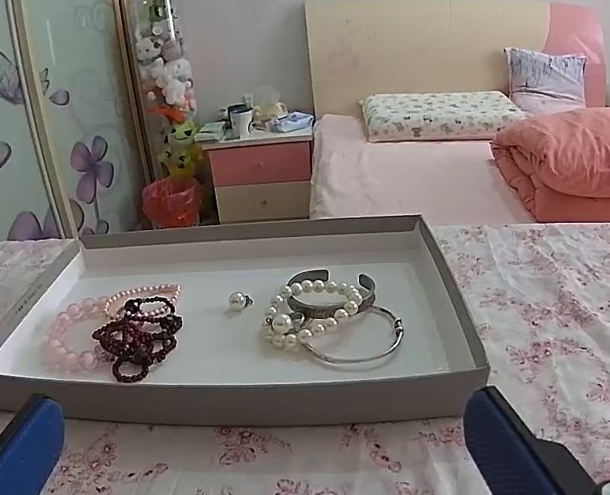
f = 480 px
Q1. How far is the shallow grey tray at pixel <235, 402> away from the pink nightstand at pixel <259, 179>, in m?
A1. Best guess: 1.862 meters.

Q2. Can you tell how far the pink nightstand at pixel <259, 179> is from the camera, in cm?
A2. I'd estimate 206.4 centimeters.

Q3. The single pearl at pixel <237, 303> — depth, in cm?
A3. I'd estimate 36.2 centimeters.

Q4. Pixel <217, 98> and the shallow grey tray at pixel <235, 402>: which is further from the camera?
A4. Pixel <217, 98> is the farther one.

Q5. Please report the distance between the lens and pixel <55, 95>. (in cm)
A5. I'd say 154.5 centimeters.

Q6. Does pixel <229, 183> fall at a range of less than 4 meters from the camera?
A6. Yes

